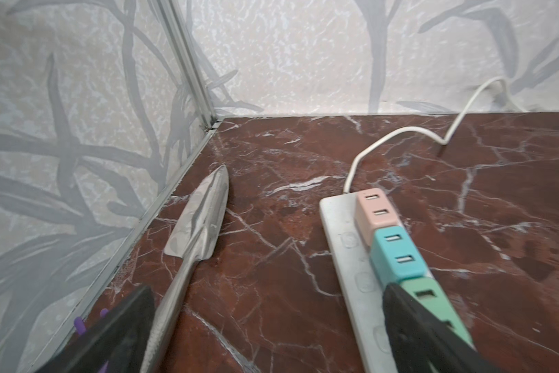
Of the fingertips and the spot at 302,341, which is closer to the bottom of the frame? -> the spot at 302,341
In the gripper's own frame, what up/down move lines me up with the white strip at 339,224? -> 3.4 in down
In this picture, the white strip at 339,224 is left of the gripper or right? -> right
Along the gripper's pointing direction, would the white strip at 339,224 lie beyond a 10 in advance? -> no
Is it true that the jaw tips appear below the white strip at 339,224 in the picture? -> yes
